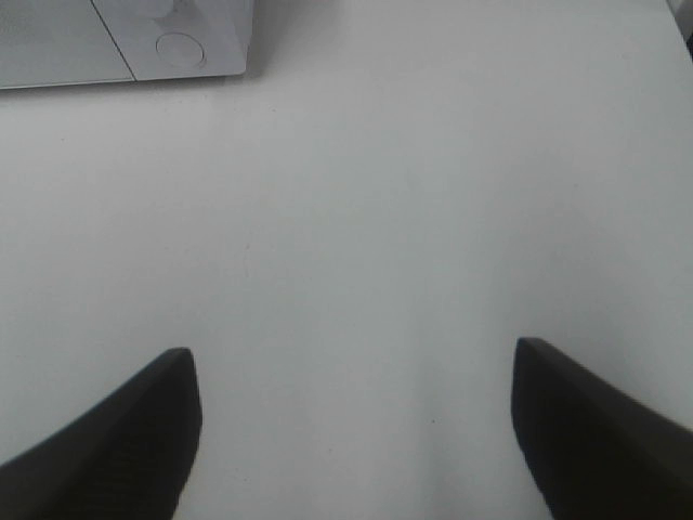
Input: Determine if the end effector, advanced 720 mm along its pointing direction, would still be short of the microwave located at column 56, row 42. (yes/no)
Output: No.
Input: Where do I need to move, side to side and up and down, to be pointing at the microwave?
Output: Left: 214 mm, up: 65 mm.
